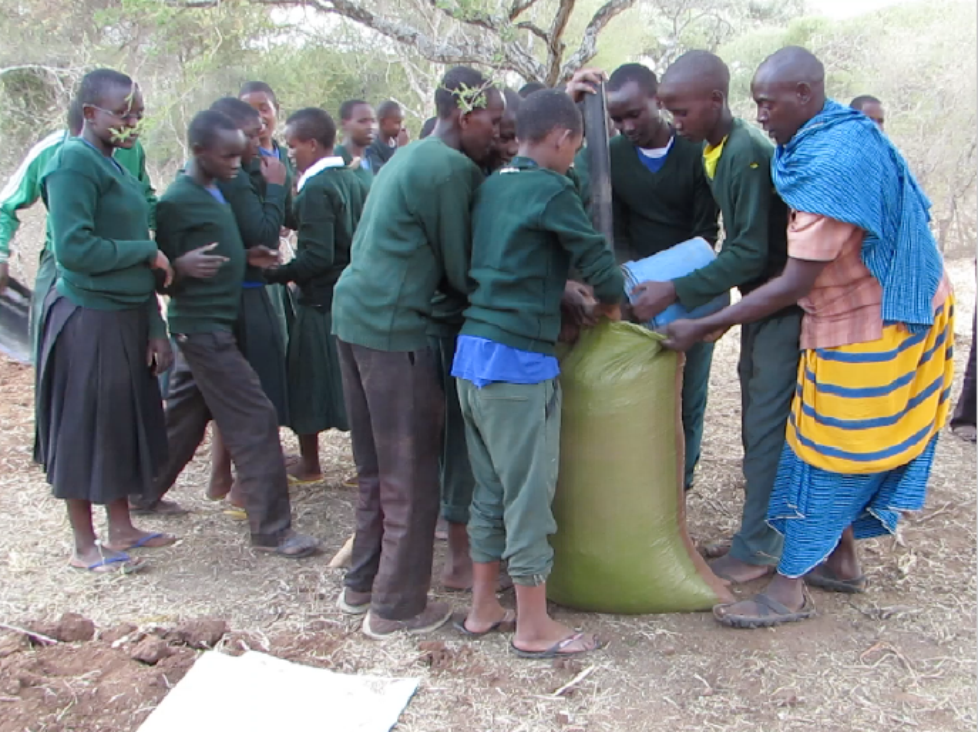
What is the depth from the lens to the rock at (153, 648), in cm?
264.5
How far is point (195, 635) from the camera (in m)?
2.771
